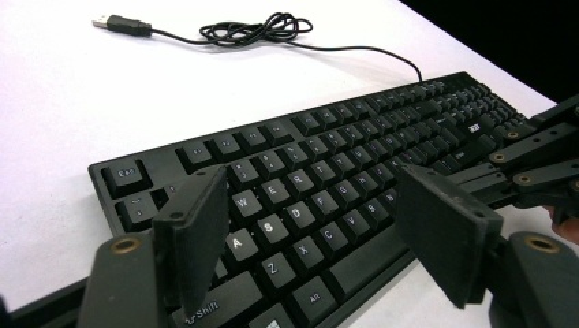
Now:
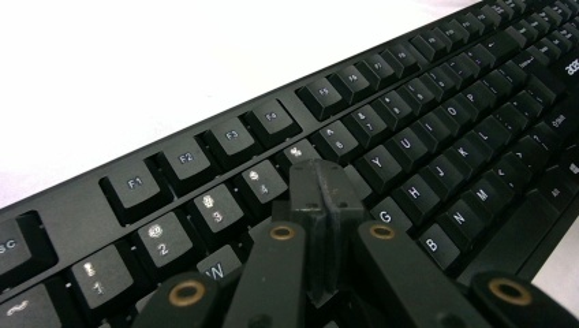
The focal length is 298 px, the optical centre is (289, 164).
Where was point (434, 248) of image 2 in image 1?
[373, 210]
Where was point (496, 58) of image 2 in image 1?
[421, 115]
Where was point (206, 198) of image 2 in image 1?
[238, 165]
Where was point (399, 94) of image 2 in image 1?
[355, 127]
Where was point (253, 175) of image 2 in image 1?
[265, 157]
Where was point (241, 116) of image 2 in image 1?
[258, 127]
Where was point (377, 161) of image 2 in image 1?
[340, 161]
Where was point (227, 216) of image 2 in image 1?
[249, 176]
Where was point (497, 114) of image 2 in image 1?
[419, 146]
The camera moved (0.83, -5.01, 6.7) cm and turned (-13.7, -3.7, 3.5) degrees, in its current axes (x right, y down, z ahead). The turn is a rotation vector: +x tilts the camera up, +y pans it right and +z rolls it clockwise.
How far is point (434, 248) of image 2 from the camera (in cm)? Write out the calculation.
Same point in image 1: (373, 210)
Lens distortion: small
Without the rotation = (373, 210) rotated by (13.7, 3.7, -3.5) degrees = (394, 133)
Parallax in y = 133 - 248 = -115 px
Pixels from centre = 133 - 164 = -31 px
Depth = (focal length * move down - pixels from centre * move ahead) / parallax = (298 * (-5.01) - (-31) * 6.7) / (-115) = (-1492.98 - (-207.7)) / (-115) = -1285.28 / (-115) = 11.2 cm
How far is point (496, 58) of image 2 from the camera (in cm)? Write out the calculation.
Same point in image 1: (421, 115)
Lens distortion: small
Without the rotation = (421, 115) rotated by (13.7, 3.7, -3.5) degrees = (450, 24)
Parallax in x = 450 - 496 = -46 px
Pixels from centre = 450 - 289 = 161 px
Depth = (focal length * move right - pixels from centre * move ahead) / parallax = (298 * 0.83 - 161 * 6.7) / (-46) = (247.34 - 1078.7) / (-46) = -831.36 / (-46) = 18.1 cm
